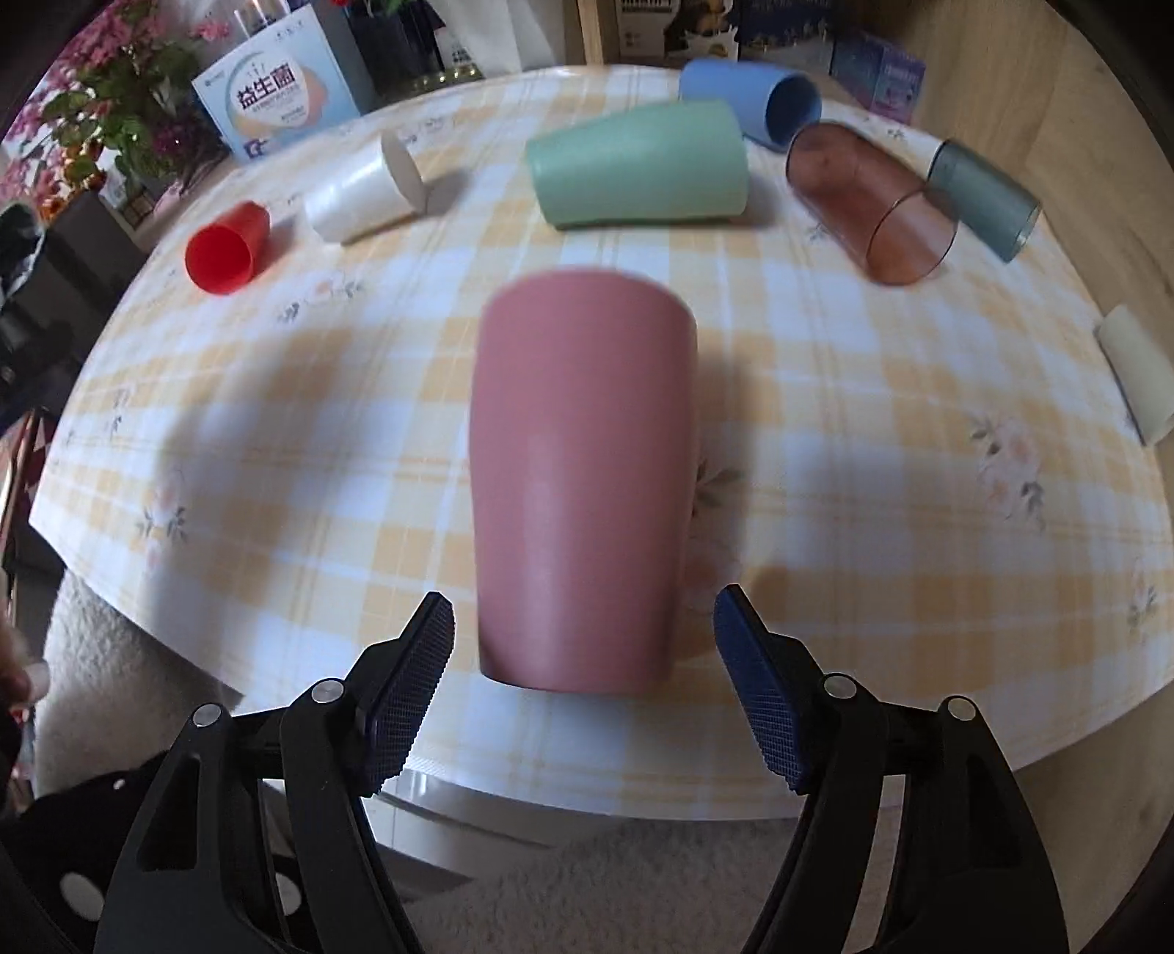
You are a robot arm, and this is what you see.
the pink cup width (cm)	6
